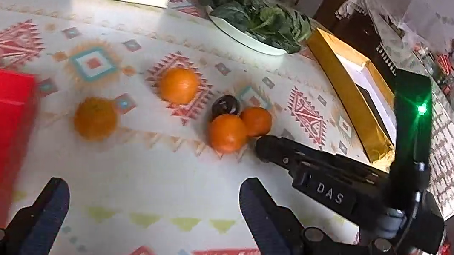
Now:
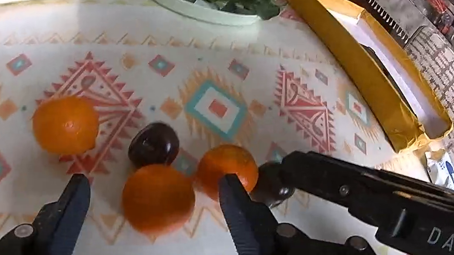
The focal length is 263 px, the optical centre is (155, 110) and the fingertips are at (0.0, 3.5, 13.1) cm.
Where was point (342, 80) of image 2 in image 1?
[337, 106]
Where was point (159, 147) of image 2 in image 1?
[229, 109]
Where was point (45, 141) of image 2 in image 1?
[164, 93]
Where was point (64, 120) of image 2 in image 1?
[181, 82]
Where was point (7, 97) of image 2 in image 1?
[128, 64]
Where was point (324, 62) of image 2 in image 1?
[326, 92]
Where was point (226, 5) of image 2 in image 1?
[265, 39]
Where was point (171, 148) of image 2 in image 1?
[236, 110]
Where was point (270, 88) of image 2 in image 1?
[286, 98]
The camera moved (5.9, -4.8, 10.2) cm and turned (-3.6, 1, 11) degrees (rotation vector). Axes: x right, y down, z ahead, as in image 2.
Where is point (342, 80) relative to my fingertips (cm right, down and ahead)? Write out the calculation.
Match in image 1: (337, 106)
Lens distortion: too large to triangulate
Depth ~ 25.5 cm
Right of the camera ~ 22.5 cm
Down from the camera ~ -3.7 cm
From the fingertips = (right, down, depth) - fingertips = (22.5, -3.7, 25.5) - (0.0, 3.5, 13.1) = (22.5, -7.2, 12.4) cm
Would closing now pinch that exact spot? no
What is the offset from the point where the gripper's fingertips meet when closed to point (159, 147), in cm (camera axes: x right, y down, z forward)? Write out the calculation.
Match in image 1: (229, 109)
Lens distortion: small
Corrected for the turn = (229, 109) rotated by (3.6, -1, -11) degrees = (221, 79)
Parallax in y = 79 - 147 = -68 px
Pixels from centre = 79 - 110 = -31 px
Depth = (focal length * move down - pixels from centre * move ahead) / parallax = (263 * (-4.8) - (-31) * 10.2) / (-68) = (-1262.4 - (-316.2)) / (-68) = -946.2 / (-68) = 13.9 cm
Right of the camera = (x - centre x) * depth / focal length = (159 - 155) * 13.9 / 263 = 0.2 cm
Down from the camera = (y - centre y) * depth / focal length = (147 - 110) * 13.9 / 263 = 2.0 cm
From the fingertips = (right, down, depth) - fingertips = (0.2, 2.0, 13.9) - (0.0, 3.5, 13.1) = (0.2, -1.5, 0.8) cm
Would closing now pinch that exact spot? maybe
